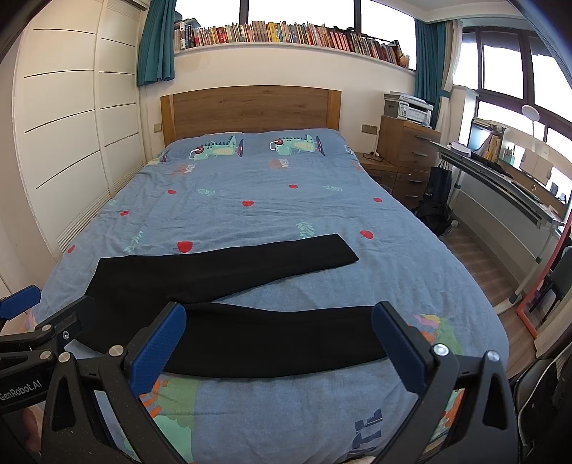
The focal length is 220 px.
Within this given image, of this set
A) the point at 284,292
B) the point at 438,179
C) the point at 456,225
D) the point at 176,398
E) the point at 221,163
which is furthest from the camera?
the point at 456,225

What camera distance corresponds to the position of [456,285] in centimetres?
44.8

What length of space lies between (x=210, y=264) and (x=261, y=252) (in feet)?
0.428

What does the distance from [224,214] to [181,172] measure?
57.3cm

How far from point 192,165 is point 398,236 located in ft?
3.664

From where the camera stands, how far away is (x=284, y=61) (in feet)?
4.559

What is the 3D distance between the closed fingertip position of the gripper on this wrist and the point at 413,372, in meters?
0.086

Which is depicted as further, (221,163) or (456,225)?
(456,225)

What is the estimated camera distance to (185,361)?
1.026 feet

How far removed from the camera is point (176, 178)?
3.260ft

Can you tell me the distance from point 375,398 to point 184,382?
0.321 meters

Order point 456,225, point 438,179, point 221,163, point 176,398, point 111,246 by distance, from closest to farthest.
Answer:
point 176,398
point 111,246
point 221,163
point 438,179
point 456,225

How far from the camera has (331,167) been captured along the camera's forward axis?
1183mm

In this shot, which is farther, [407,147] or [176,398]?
[407,147]

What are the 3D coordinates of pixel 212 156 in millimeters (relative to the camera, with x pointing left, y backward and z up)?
(430, -1301, 536)

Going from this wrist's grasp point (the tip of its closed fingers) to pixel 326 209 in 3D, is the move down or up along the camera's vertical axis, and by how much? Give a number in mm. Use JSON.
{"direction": "up", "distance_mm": 142}

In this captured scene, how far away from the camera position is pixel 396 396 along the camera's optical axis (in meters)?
0.258

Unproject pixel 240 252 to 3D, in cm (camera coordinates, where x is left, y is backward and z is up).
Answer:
(9.7, -55.1, -3.5)

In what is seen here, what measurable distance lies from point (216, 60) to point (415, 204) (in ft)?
7.369

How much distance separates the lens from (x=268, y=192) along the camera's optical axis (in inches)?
33.96

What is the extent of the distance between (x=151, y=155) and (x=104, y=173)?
0.728 meters

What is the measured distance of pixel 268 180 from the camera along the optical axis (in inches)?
38.34

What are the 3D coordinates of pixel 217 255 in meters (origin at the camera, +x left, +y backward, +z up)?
(0.154, -0.538, -0.043)

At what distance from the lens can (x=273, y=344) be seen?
35.2 cm

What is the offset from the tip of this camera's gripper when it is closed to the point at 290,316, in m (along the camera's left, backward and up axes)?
(-0.022, -0.271, -0.112)

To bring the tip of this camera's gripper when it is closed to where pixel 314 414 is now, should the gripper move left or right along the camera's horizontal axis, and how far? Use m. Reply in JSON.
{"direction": "right", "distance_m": 0.055}

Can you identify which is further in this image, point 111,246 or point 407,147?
point 407,147
